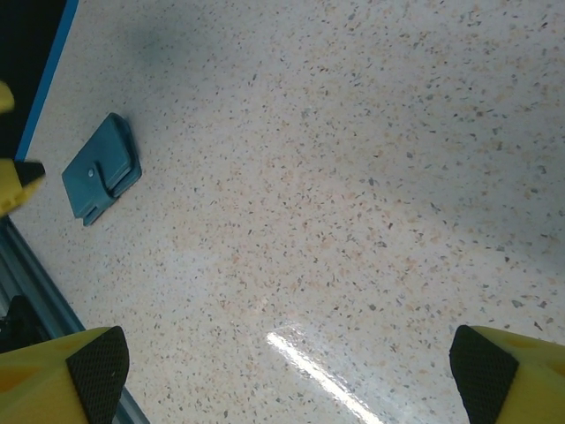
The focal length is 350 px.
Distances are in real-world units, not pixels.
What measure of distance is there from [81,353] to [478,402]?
0.302 feet

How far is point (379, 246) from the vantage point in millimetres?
203

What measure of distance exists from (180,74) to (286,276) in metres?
0.23

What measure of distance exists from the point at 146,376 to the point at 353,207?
234 millimetres

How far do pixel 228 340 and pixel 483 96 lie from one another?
0.23 metres

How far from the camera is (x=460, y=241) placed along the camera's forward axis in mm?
180

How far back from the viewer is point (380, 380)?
192 mm

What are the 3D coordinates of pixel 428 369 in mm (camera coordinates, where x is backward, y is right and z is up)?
(-180, 76, -81)

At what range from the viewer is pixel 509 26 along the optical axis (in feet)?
0.59

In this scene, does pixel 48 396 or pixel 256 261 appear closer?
pixel 48 396

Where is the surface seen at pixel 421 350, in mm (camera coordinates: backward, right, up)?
(-183, 73, -72)

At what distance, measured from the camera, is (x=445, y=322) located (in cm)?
17.8

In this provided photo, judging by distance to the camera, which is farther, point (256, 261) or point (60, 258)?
point (60, 258)

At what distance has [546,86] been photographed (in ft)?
0.55

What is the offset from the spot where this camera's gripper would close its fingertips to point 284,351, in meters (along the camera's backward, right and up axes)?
(-0.135, -0.001, -0.055)

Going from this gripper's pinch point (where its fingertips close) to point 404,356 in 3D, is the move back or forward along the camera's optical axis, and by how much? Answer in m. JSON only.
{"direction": "forward", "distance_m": 0.094}

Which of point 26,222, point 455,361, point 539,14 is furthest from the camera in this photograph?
point 26,222

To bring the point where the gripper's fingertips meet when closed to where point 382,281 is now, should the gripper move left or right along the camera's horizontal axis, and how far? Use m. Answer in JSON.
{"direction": "right", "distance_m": 0.056}

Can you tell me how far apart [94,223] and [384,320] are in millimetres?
329

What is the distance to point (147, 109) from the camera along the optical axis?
0.35 metres

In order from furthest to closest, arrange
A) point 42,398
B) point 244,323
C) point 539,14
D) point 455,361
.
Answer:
point 244,323, point 539,14, point 455,361, point 42,398

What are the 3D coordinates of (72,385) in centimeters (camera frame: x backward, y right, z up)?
(-7.1, -4.4, -3.5)

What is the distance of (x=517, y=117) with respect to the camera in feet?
0.57

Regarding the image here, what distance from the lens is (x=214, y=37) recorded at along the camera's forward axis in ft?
1.03

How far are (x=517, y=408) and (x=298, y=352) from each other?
166 millimetres

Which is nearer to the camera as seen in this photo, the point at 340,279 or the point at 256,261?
the point at 340,279

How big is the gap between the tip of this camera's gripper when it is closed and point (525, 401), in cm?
5.3
